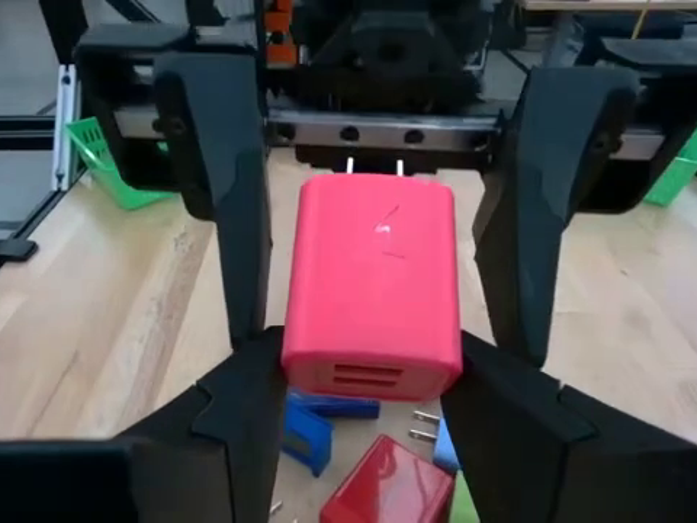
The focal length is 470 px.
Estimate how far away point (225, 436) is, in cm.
6.0
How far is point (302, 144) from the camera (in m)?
0.15
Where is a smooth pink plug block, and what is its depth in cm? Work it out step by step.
Location: (372, 342)
Edges: (290, 278), (456, 293)
Size in the image = √((456 - 290)² + (293 - 278)²) = 167 px
Physical size ≈ 2.9 cm
Distance = focal length × physical size / size in the image = 470 × 2.9 / 167 = 8.2 cm
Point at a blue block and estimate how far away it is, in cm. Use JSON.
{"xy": [307, 429], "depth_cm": 25.1}
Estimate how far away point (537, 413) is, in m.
0.07
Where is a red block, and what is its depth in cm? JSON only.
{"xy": [397, 488], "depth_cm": 23.0}
